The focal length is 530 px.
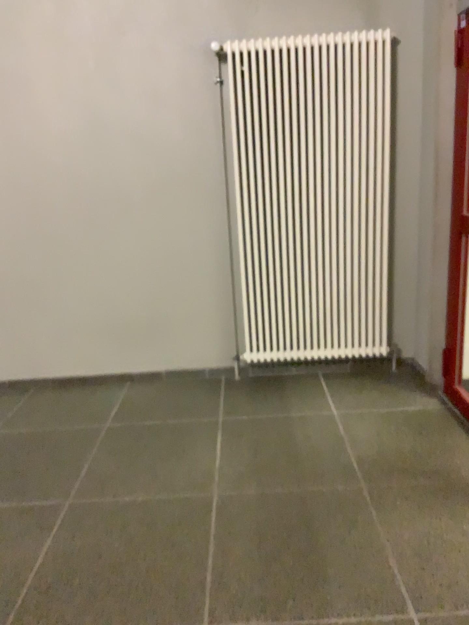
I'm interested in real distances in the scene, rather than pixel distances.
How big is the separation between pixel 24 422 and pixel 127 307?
97 cm

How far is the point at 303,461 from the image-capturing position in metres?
2.60

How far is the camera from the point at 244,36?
3186 mm

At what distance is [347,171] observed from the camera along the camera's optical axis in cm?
324

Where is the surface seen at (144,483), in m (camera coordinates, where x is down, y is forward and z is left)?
(0.85, 2.50, 0.43)

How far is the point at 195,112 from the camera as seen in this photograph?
3275mm

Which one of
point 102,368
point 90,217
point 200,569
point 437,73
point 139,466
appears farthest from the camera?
point 102,368

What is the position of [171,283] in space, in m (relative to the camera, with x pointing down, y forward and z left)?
(-0.15, 3.57, 0.42)

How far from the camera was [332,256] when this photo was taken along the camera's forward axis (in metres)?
3.39

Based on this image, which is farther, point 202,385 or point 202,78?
point 202,385

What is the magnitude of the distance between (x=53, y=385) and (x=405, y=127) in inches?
115

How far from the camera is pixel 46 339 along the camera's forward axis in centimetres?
368

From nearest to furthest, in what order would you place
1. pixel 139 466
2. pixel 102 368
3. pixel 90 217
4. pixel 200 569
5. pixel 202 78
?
pixel 200 569 → pixel 139 466 → pixel 202 78 → pixel 90 217 → pixel 102 368

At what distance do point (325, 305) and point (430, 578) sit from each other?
1.91m

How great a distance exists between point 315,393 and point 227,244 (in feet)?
3.70

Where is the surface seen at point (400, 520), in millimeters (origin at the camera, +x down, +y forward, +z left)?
(867, 2127, -676)

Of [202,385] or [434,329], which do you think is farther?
[202,385]

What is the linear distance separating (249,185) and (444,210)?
1163 millimetres

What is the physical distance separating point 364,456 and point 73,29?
2953 mm

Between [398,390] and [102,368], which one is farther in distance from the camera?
[102,368]

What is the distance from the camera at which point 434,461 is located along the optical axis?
2520mm

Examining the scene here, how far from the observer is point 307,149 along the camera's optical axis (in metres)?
3.22

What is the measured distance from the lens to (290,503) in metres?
2.29
